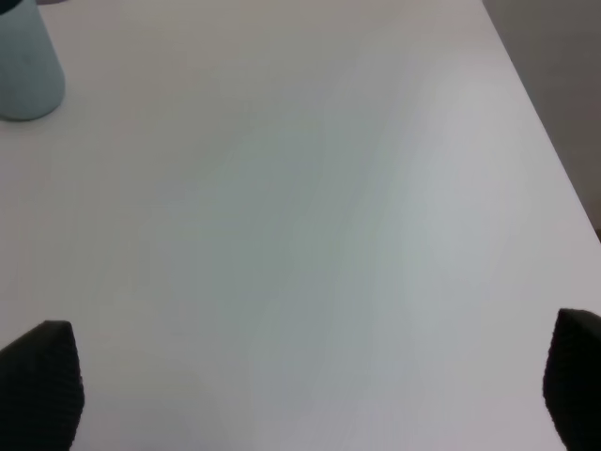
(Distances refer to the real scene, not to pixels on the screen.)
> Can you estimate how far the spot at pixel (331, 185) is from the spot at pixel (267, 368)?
approx. 16.9 cm
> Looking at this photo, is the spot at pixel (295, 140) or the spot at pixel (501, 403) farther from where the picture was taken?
the spot at pixel (295, 140)
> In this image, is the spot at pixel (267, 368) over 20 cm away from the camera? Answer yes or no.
yes
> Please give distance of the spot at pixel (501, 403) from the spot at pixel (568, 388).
approx. 27.3 cm
